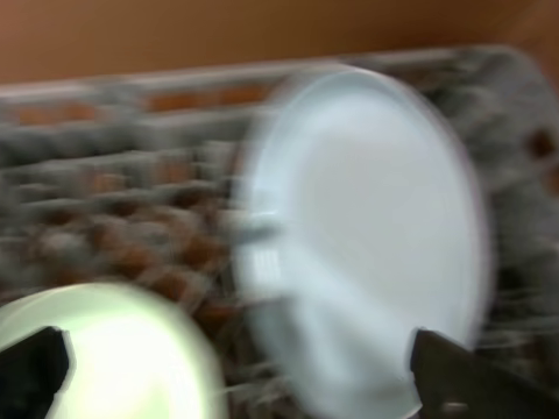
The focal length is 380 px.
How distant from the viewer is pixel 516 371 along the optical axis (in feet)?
1.030

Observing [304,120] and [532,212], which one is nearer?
[304,120]

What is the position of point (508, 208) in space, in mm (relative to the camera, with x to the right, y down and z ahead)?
(198, -1, 351)

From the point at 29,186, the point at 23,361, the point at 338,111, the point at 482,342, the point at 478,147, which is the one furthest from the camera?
the point at 478,147

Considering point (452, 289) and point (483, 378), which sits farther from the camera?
point (452, 289)

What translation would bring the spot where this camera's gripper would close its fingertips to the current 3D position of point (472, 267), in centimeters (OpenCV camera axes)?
(8.4, -1.2, 5.9)

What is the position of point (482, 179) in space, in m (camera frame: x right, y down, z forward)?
(0.184, -0.027, 0.365)

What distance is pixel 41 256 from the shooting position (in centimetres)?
27.3

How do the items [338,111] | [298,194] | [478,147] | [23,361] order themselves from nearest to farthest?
[23,361]
[338,111]
[298,194]
[478,147]

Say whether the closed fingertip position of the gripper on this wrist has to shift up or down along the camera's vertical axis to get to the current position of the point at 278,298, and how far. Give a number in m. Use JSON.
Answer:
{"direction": "down", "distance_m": 0.029}

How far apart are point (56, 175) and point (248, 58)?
8.42 inches

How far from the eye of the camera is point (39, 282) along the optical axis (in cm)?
26.8

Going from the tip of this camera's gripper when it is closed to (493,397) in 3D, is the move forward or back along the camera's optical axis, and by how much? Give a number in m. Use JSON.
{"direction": "back", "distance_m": 0.025}

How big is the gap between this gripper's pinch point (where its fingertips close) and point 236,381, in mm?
203

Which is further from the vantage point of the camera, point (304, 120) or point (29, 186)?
point (29, 186)

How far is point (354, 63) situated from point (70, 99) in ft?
0.685

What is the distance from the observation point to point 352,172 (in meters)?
0.214

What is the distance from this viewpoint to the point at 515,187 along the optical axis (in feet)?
1.133

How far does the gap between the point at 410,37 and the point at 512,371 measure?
325 millimetres

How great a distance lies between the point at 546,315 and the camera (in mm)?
333

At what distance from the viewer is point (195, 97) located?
0.920ft

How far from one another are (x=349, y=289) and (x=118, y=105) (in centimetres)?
20.6

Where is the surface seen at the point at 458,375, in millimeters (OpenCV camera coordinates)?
(35, 33, 79)

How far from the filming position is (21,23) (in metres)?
0.279

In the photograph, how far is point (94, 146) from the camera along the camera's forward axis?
0.969 ft

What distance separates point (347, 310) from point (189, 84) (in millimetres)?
188

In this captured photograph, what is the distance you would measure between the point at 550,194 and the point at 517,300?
9.1 cm
